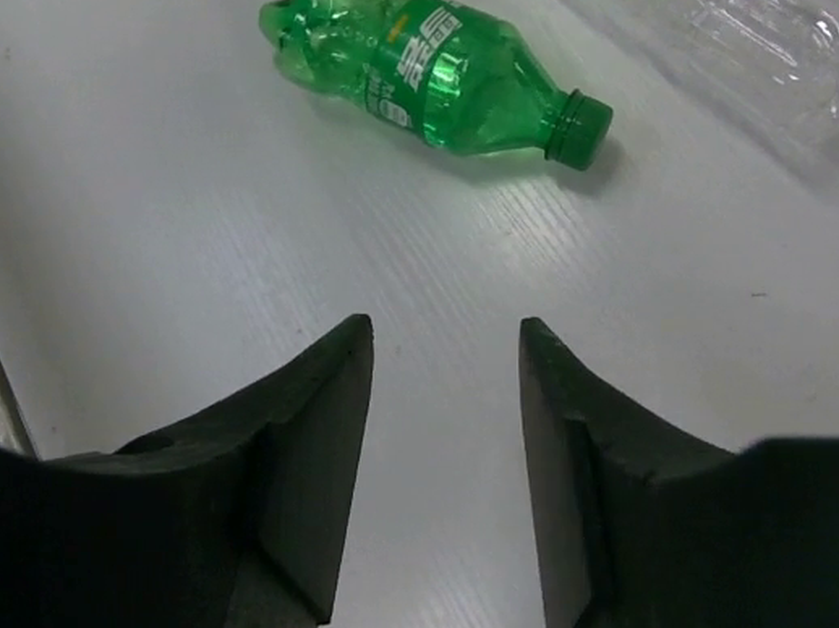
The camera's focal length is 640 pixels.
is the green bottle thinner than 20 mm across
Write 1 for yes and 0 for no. 0
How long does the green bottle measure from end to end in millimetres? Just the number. 156
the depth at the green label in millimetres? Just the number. 256
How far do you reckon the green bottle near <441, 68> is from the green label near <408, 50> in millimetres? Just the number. 16
